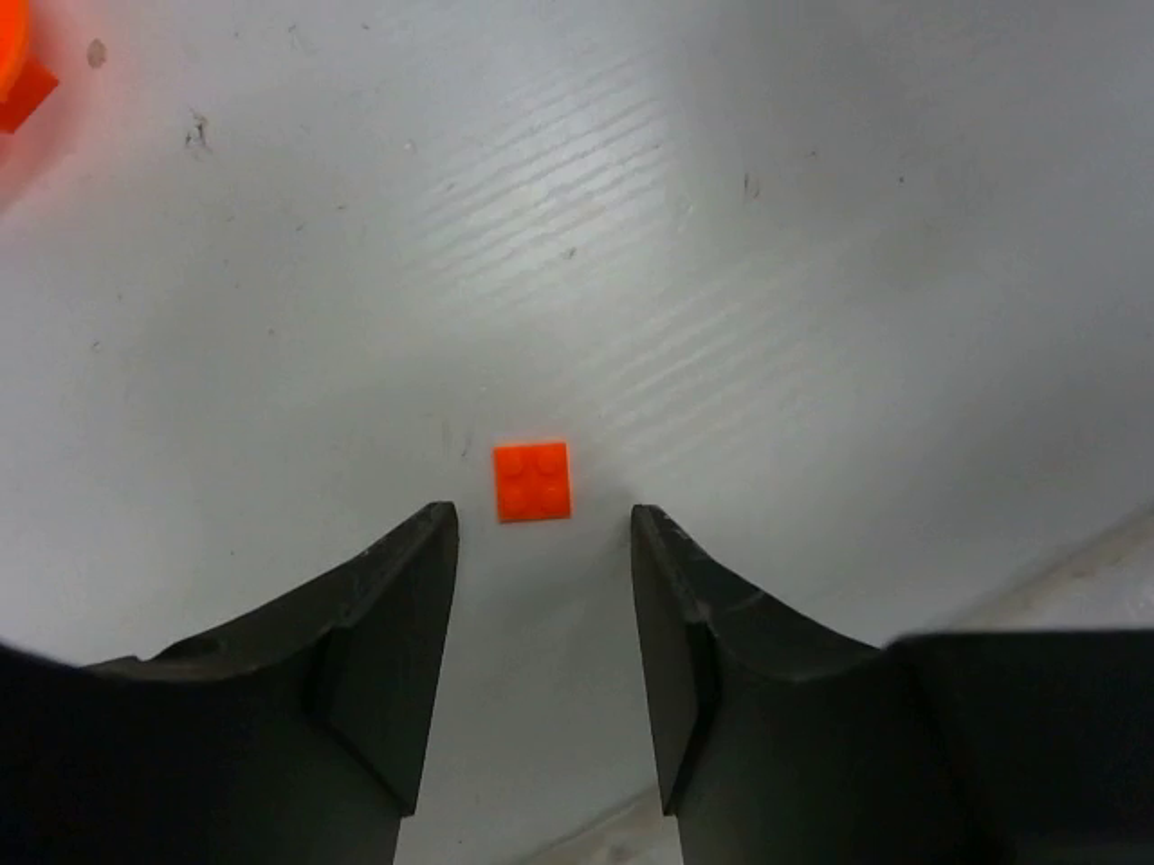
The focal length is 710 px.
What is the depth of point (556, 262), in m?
0.154
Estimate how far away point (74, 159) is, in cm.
15.0
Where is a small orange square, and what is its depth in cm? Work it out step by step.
Pixel: (531, 473)
Opposite edges: (529, 445), (534, 519)
Span in pixels = sqrt((534 - 529)^2 + (519 - 445)^2) = 74 px
Actual span: about 1.6 cm
Depth = focal length * actual span / span in pixels = 710 * 1.6 / 74 = 15.4 cm
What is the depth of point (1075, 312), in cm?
15.8
